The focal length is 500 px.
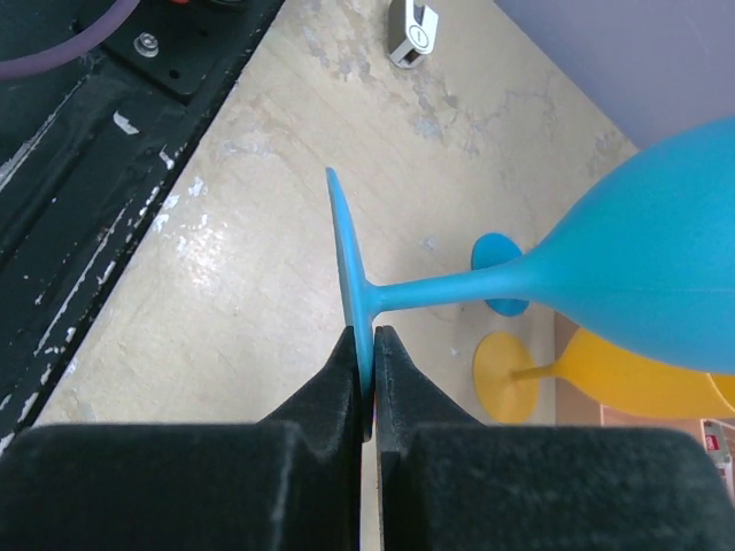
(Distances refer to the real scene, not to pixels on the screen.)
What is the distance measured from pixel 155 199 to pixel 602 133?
547 millimetres

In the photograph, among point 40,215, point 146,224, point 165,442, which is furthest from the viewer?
point 146,224

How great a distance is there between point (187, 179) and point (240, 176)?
0.111ft

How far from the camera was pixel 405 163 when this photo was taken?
0.403 m

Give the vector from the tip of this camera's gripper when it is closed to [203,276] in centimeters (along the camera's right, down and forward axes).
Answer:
(-9.4, -1.7, 13.6)

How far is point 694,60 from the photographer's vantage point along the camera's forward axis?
56.9 centimetres

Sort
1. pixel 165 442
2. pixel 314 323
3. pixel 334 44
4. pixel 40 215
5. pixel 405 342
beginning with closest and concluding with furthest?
1. pixel 165 442
2. pixel 40 215
3. pixel 314 323
4. pixel 405 342
5. pixel 334 44

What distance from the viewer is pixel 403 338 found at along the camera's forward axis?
13.89 inches

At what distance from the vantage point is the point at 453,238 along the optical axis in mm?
410

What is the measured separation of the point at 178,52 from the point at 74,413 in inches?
8.40

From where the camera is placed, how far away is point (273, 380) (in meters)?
0.291

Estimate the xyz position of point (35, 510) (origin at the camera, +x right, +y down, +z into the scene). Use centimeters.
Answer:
(-2.1, 1.5, 3.1)

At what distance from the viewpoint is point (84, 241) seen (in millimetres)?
252

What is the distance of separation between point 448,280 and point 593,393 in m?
0.218

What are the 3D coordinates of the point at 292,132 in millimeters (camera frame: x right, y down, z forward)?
(-52, -99, 348)

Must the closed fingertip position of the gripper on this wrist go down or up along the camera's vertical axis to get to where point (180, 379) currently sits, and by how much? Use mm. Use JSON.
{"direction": "down", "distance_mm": 37}

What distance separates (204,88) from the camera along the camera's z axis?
314 mm

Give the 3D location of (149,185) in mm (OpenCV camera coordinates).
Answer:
(-121, -50, 279)

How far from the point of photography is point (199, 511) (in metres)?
0.030

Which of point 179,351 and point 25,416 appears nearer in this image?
point 25,416

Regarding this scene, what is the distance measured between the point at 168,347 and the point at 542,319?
1.050 feet

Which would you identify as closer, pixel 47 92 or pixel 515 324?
pixel 47 92

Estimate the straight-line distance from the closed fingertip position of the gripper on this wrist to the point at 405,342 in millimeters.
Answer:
207

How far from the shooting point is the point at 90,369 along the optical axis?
0.241 m

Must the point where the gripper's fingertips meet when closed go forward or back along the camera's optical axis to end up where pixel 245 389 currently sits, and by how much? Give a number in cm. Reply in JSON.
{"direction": "forward", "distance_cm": 13.1}

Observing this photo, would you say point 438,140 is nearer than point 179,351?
No
